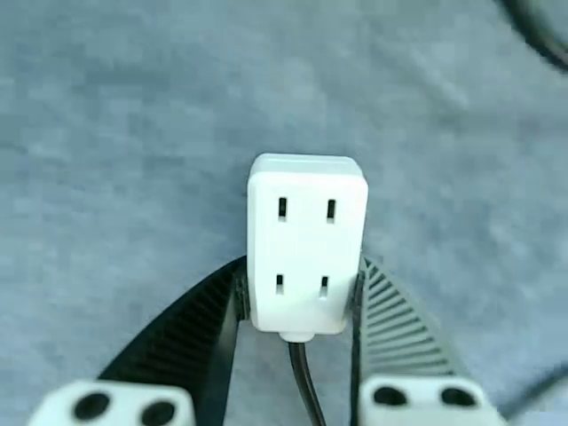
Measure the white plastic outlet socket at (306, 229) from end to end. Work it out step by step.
Actual size ≈ 5.8 cm
Edge pixels: (302, 340), (309, 155)
Size in the image = sqrt((309 - 302)^2 + (340 - 155)^2) = 185 px
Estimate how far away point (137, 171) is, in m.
0.128
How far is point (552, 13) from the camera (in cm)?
10.3
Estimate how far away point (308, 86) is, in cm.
11.6
